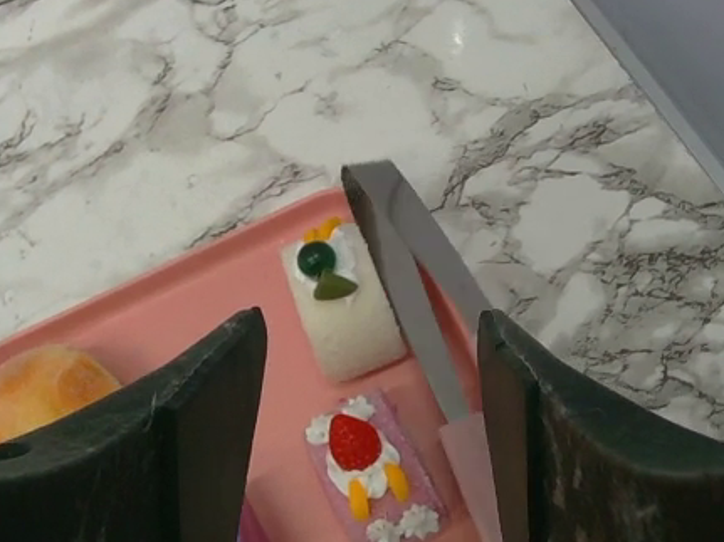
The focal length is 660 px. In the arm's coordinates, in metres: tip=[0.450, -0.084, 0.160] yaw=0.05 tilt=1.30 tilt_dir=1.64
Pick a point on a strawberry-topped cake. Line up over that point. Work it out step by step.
Strawberry-topped cake: pixel (390, 509)
Going straight down, the gripper lands at: (402, 412)
Gap right in the image ≈ -0.004 m
Gap up in the image ≈ -0.034 m
Image right, in the arm's axes = (cos(yaw), sin(yaw)) = (cos(0.05), sin(0.05)) = (0.999, 0.050)
Image up, in the arm's axes = (-sin(yaw), cos(yaw)) = (-0.050, 0.999)
Move = gap right · image right + gap up · image up = -0.004 · (0.999, 0.050) + (-0.034) · (-0.050, 0.999) = (-0.002, -0.034) m
Target = tip + move = (0.450, -0.084) + (-0.002, -0.034) = (0.448, -0.118) m
Distance to move = √((-0.002)² + (-0.034)²) = 0.034 m
Already lined up (within 0.02 m)? 0.034 ≥ 0.02, so no
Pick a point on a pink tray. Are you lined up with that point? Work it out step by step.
Pink tray: pixel (140, 324)
Going straight down, the gripper lands at: (402, 412)
Gap right in the image ≈ -0.122 m
Gap up in the image ≈ 0.049 m
Image right, in the arm's axes = (cos(yaw), sin(yaw)) = (cos(0.05), sin(0.05)) = (0.999, 0.050)
Image up, in the arm's axes = (-sin(yaw), cos(yaw)) = (-0.050, 0.999)
Move = gap right · image right + gap up · image up = -0.122 · (0.999, 0.050) + 0.049 · (-0.050, 0.999) = (-0.124, 0.043) m
Target = tip + move = (0.450, -0.084) + (-0.124, 0.043) = (0.326, -0.041) m
Distance to move = √((-0.124)² + 0.043²) = 0.131 m
Lined up (within 0.02 m)? 0.131 ≥ 0.02, so no
